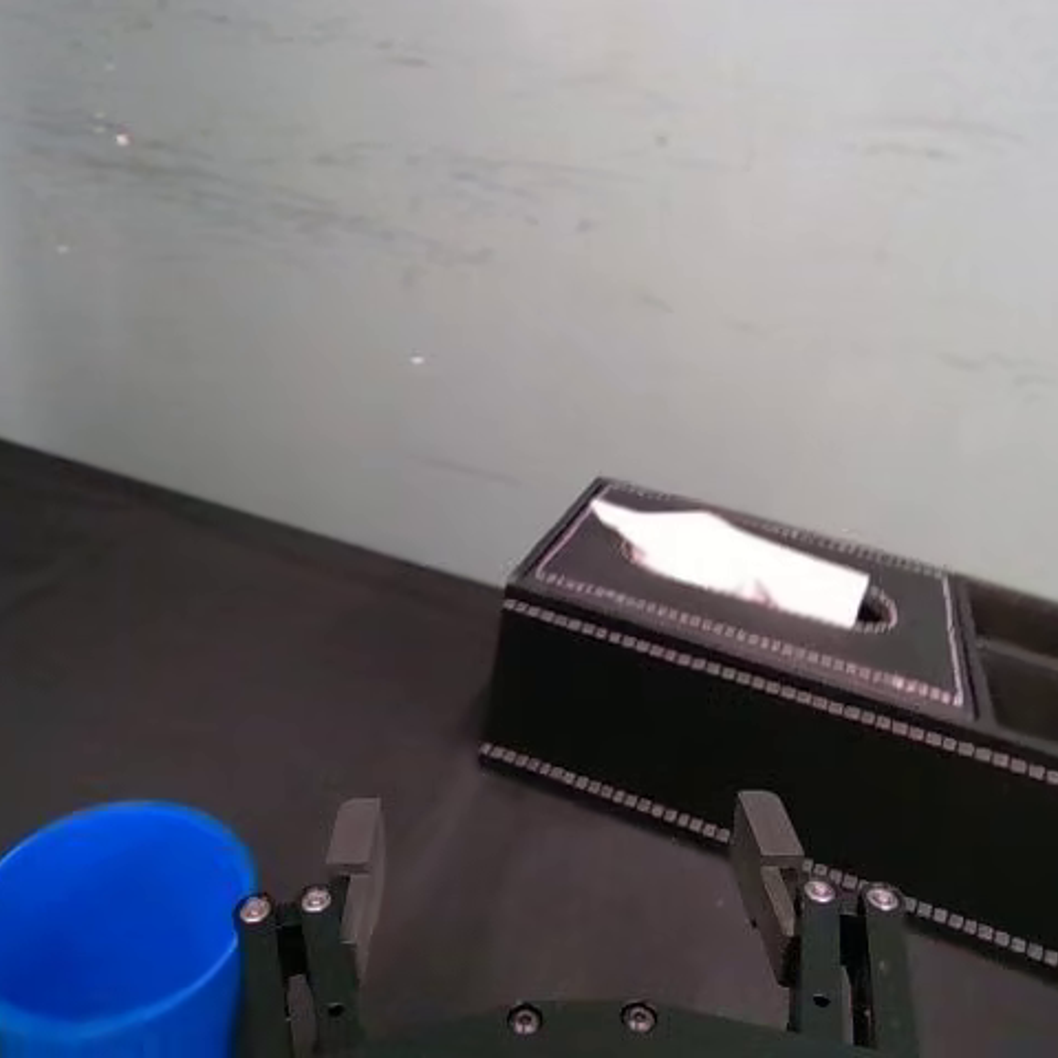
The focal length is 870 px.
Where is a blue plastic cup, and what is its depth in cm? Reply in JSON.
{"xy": [91, 948], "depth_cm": 23.5}
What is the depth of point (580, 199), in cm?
66.7
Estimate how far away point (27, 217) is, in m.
0.86
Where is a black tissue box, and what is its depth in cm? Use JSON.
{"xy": [964, 748], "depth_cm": 29.1}
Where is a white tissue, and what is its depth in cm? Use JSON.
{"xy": [695, 549], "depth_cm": 36.7}
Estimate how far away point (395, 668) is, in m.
0.43
